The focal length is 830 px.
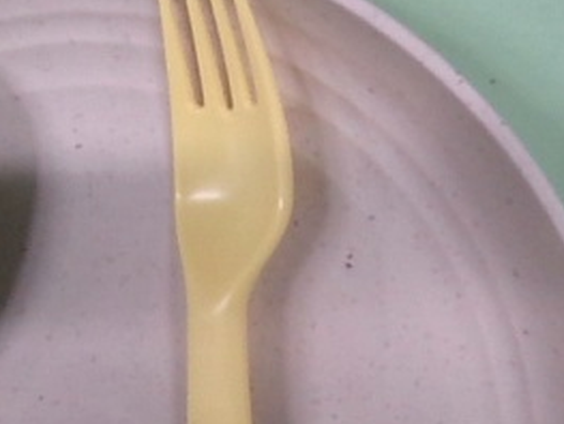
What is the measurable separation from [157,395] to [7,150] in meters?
0.056

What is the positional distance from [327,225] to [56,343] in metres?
0.058

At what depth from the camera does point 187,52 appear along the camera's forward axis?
148mm

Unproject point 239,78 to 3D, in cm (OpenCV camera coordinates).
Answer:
(-0.8, -2.4, 14.6)

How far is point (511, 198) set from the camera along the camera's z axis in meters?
0.145

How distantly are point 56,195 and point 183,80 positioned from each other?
3.7 cm

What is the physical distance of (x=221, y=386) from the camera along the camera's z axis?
5.89 inches

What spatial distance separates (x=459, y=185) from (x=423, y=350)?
0.107 feet

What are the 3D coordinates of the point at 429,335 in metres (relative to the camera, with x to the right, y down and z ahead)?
(0.028, 0.023, 0.159)

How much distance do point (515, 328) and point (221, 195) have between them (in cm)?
5.9

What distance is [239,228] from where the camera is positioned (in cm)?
14.7

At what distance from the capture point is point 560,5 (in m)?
0.155

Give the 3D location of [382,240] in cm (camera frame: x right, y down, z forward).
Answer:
(1.9, 0.5, 15.8)

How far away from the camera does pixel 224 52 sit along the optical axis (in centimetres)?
14.6

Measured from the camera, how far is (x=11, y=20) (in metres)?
0.156

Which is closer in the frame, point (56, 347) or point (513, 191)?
point (513, 191)

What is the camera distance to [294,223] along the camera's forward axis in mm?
159

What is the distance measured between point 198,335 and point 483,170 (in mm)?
59

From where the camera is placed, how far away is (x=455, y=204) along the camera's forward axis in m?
0.153
